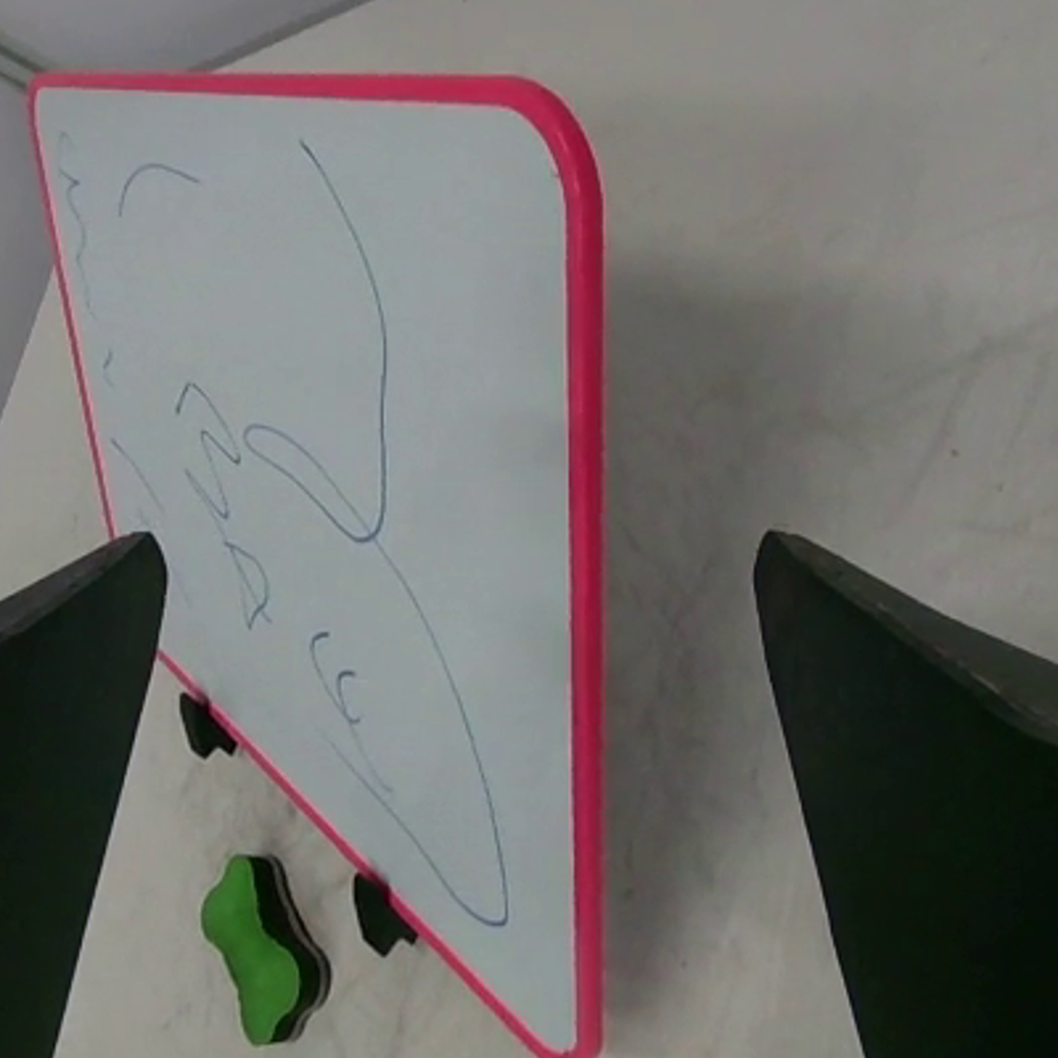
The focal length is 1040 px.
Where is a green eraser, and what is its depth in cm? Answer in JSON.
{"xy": [279, 969], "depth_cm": 40.6}
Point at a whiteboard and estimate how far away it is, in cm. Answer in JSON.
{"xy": [331, 281], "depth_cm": 28.3}
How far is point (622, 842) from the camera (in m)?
0.34
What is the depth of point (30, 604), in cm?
11.2
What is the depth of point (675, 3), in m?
0.46
